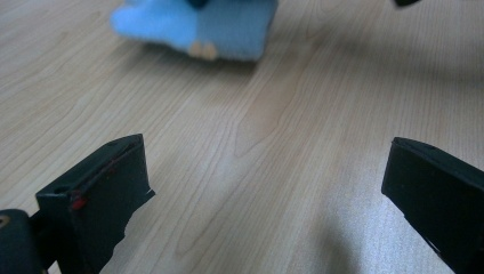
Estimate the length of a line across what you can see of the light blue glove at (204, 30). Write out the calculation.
Actual span: about 10.8 cm
Endpoints: (114, 30), (267, 30)
Apparent span = 267 - 114 = 153 px
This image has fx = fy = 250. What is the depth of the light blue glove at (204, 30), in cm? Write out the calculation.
Depth = focal length * actual span / apparent span = 250 * 10.8 / 153 = 17.6 cm
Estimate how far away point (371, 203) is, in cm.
12.2
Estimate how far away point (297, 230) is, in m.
0.117
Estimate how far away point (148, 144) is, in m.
0.154
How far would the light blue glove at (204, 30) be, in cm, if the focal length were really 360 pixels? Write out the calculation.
Depth = focal length * actual span / apparent span = 360 * 10.8 / 153 = 25.4 cm
